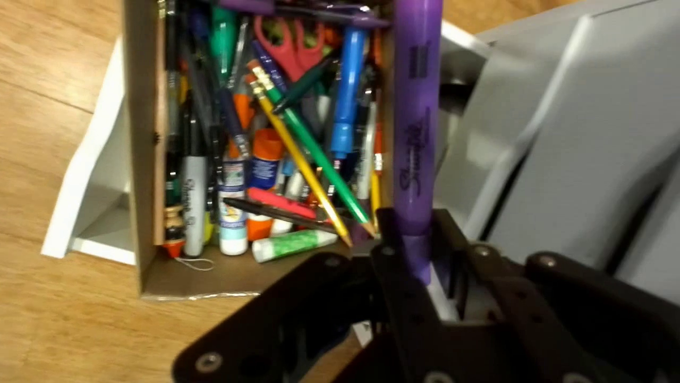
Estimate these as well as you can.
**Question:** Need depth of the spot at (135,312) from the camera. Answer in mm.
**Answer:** That's 832mm.

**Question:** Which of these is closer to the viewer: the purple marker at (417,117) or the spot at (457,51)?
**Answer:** The purple marker at (417,117) is closest.

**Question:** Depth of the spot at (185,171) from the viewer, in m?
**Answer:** Roughly 0.300m from the viewpoint.

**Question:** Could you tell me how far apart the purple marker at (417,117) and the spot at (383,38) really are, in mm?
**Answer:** That's roughly 196mm.

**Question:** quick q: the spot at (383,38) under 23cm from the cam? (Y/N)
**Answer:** N

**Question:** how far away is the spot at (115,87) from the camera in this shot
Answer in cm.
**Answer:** The spot at (115,87) sits about 32.6cm away.

